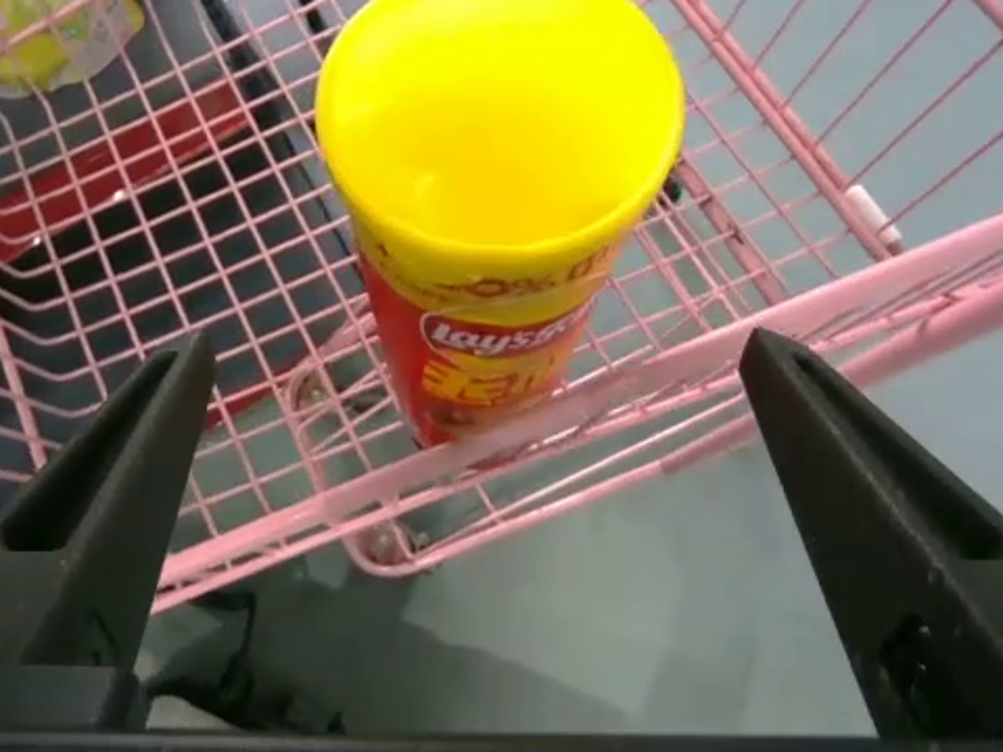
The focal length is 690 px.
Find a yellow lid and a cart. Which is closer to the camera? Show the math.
Yellow lid: at (500, 103), depth ≈ 13.8 cm
Cart: at (868, 226), depth ≈ 36.9 cm
Comparison: 13.8 < 36.9
Closer to the camera: yellow lid
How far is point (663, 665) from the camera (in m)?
0.829
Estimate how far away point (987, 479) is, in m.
0.862
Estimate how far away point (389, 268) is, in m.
0.157
